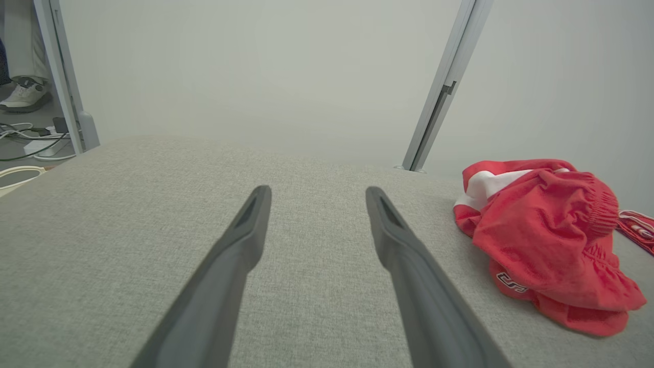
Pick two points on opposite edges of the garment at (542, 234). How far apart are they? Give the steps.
Physical size ≈ 16.7 cm
Edges: (521, 161), (570, 328)
Size in pixels = sqrt((570 - 521)^2 + (328 - 161)^2) = 174 px
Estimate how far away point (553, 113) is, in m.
0.66
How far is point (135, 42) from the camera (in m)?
0.62
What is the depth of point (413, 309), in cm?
6.0
